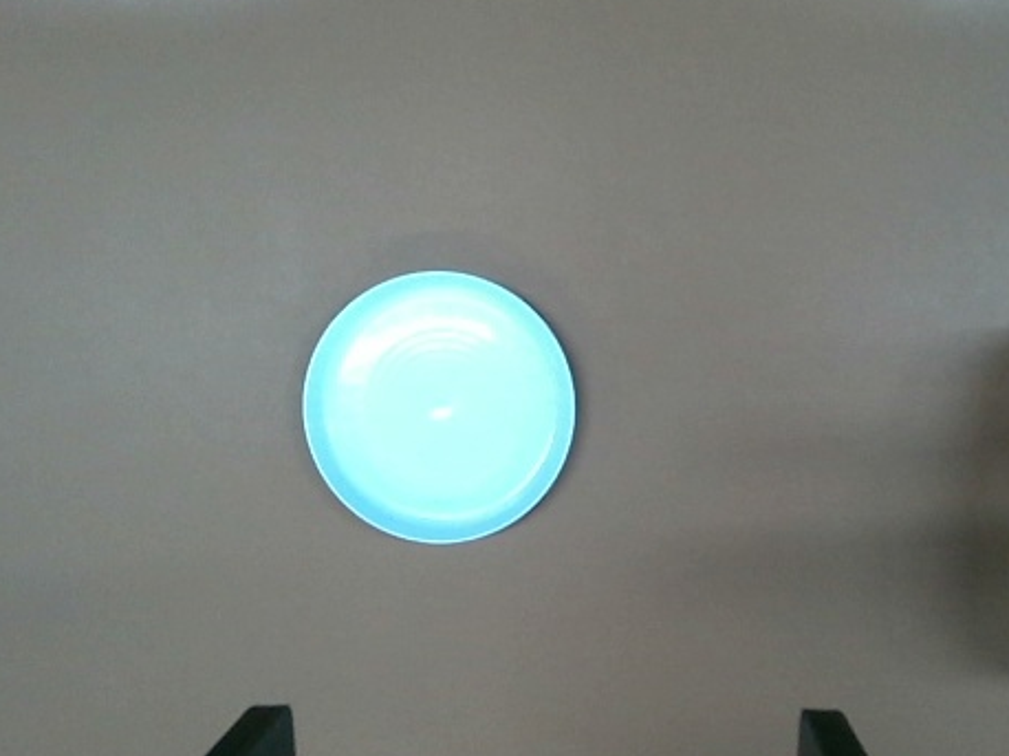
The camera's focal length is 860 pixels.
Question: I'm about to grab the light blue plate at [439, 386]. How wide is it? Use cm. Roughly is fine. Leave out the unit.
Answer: 19

